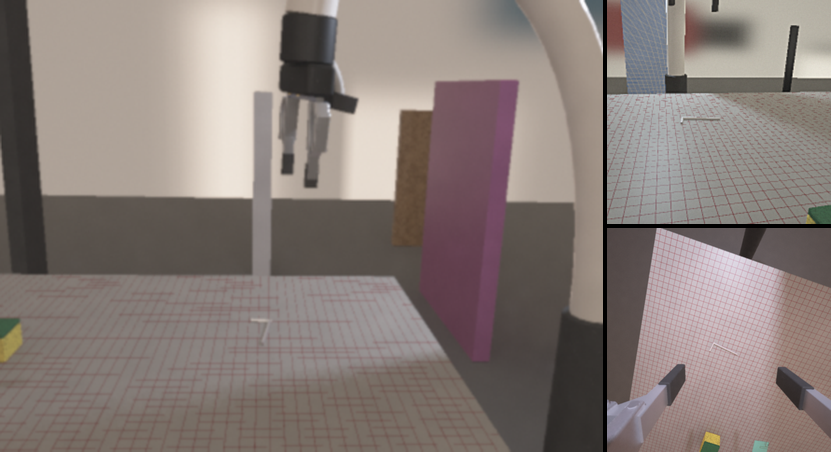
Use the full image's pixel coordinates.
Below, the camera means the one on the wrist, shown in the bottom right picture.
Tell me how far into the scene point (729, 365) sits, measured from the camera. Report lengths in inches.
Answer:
In camera coordinates, point (729, 365) has a depth of 13.5 inches.
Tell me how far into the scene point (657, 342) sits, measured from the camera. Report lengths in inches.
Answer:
In camera coordinates, point (657, 342) has a depth of 13.3 inches.
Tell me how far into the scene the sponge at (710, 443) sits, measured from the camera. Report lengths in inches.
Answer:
In camera coordinates, the sponge at (710, 443) has a depth of 14.6 inches.
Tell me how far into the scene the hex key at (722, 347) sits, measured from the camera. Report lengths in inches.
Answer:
In camera coordinates, the hex key at (722, 347) has a depth of 12.8 inches.
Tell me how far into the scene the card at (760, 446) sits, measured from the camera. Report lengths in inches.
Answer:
In camera coordinates, the card at (760, 446) has a depth of 16.0 inches.
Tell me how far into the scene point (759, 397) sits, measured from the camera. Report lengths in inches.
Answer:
In camera coordinates, point (759, 397) has a depth of 14.2 inches.
